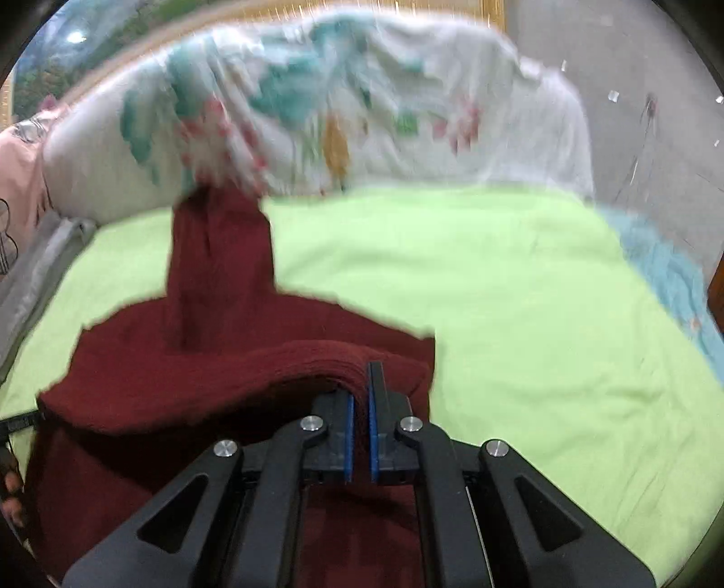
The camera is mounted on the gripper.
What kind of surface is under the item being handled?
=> A bed with a light green sheet
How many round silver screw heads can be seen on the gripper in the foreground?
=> There are four round silver screw heads on the gripper.
What is the distance between the camera and pixel (500, 389) (inches)? Answer in a sentence.
=> That's 8.4 inches.
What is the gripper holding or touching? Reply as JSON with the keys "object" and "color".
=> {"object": "cloth garment", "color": "dark red"}
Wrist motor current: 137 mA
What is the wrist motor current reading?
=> 137 mA
